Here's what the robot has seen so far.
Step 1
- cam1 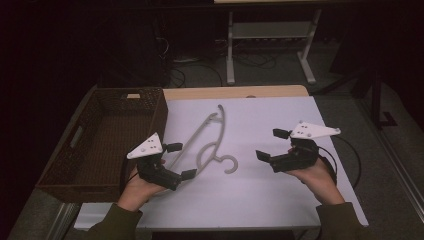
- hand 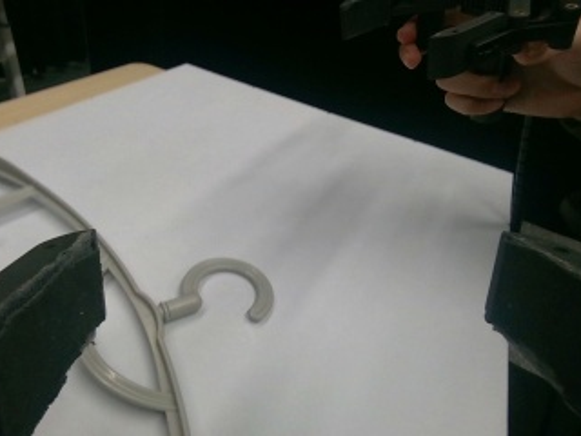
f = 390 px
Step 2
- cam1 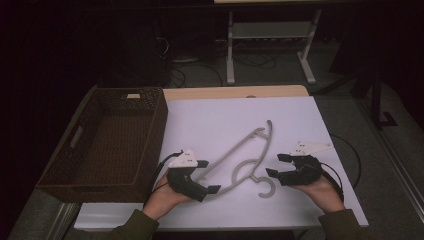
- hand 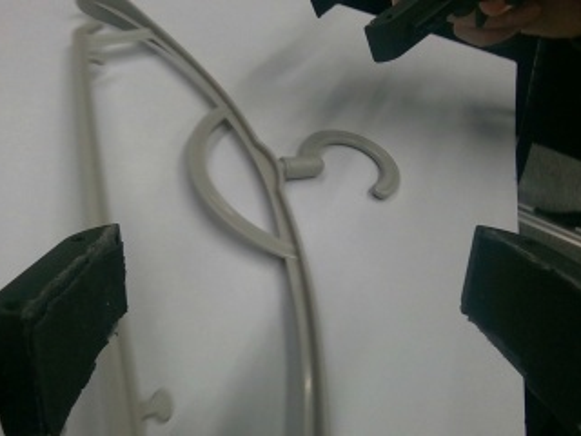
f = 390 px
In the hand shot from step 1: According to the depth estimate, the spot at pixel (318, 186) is 16.5 in from the camera.
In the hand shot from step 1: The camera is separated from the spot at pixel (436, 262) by 14.1 in.
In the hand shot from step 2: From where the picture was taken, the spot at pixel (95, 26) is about 12.2 in away.
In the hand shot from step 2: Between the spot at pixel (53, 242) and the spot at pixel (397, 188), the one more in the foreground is the spot at pixel (53, 242).
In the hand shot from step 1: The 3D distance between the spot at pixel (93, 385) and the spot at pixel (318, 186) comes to 11.0 in.
